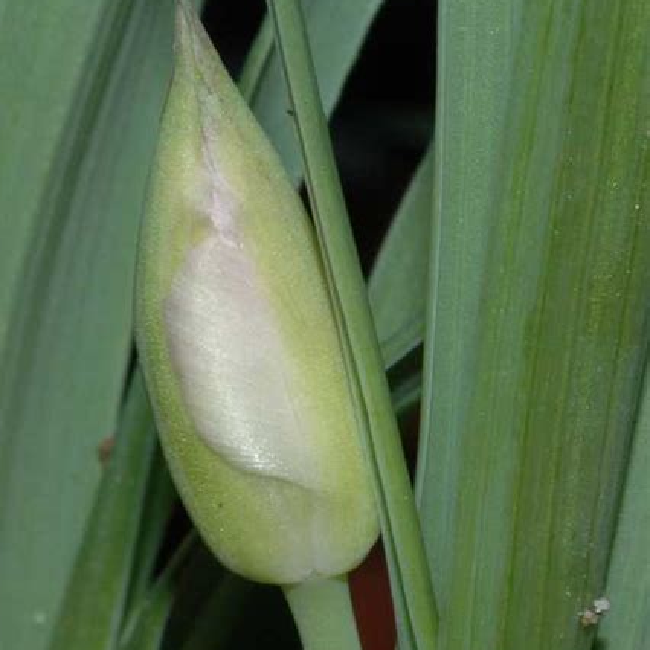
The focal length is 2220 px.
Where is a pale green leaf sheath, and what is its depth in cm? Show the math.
Location: (246, 341)
Edge pixels: (182, 2), (296, 579)
Apparent size = sqrt((296 - 182)^2 + (579 - 2)^2) = 588 px
Real size: about 4.4 cm
Distance = focal length * real size / apparent size = 2220 * 4.4 / 588 = 16.6 cm
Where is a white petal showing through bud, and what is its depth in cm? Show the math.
Location: (235, 365)
Edge pixels: (193, 249), (281, 478)
Apparent size = sqrt((281 - 193)^2 + (478 - 249)^2) = 245 px
Real size: about 1.8 cm
Distance = focal length * real size / apparent size = 2220 * 1.8 / 245 = 16.3 cm
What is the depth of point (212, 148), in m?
0.16
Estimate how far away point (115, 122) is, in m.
0.22
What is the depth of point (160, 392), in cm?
16.5
